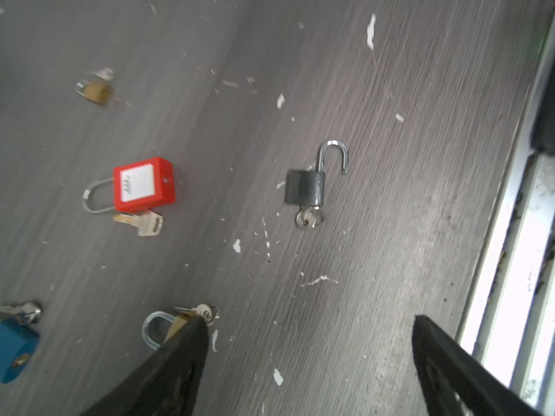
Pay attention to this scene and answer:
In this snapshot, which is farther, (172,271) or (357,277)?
(172,271)

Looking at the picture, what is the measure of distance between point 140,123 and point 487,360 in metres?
0.369

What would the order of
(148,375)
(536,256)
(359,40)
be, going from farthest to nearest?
(359,40), (536,256), (148,375)

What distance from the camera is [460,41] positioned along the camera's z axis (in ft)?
0.642

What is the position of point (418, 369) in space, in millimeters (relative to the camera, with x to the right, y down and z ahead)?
(55, 58, 86)

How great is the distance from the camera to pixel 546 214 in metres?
0.162

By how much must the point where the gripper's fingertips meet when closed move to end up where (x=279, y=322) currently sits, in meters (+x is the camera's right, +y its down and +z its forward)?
(-0.008, 0.043, 0.106)

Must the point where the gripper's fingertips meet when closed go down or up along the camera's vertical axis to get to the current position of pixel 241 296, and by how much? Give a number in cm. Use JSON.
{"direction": "down", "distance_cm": 2.5}

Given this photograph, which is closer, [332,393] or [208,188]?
[332,393]

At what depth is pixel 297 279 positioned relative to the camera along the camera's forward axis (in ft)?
0.664

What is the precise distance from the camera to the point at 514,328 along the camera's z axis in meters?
0.159

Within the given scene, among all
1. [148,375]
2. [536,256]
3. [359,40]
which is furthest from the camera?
[359,40]

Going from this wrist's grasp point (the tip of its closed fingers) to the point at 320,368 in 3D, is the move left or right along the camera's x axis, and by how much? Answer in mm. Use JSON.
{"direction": "right", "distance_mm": 24}

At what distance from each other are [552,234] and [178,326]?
31.4 centimetres

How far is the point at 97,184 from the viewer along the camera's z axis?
26.2cm

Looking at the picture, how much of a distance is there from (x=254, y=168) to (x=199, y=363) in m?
0.158

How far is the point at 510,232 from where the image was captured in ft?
0.556

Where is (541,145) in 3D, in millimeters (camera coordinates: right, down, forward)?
(218, -48, 163)

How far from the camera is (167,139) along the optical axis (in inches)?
9.89

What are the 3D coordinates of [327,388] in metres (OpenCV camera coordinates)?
(0.042, 0.134, 0.186)

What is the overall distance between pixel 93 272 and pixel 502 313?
1.170 feet

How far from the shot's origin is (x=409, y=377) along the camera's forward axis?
173 millimetres

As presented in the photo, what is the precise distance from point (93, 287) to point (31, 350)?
0.072m

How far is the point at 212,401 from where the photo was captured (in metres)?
0.206

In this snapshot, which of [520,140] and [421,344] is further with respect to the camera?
[520,140]

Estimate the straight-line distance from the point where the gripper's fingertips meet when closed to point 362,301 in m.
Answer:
0.113

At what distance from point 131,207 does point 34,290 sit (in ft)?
0.419
